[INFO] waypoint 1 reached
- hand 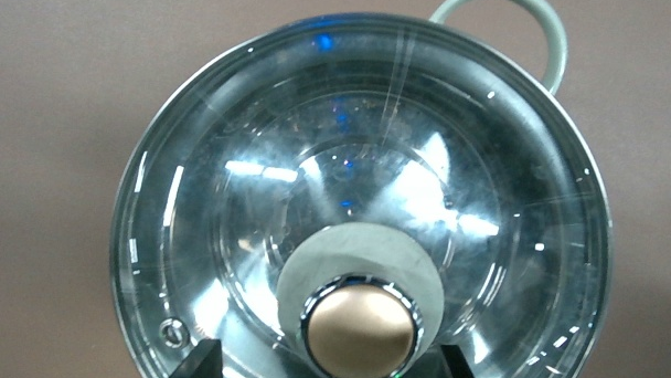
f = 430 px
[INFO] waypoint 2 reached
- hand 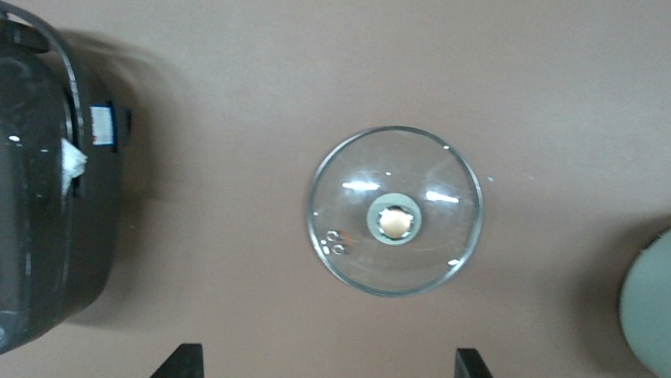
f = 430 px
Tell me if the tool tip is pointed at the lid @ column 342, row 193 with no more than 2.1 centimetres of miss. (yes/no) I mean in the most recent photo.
no
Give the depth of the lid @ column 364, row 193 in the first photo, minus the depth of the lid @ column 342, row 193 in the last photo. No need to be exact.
-37 centimetres
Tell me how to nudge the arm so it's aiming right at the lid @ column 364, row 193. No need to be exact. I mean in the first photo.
right: 1 centimetre, up: 6 centimetres
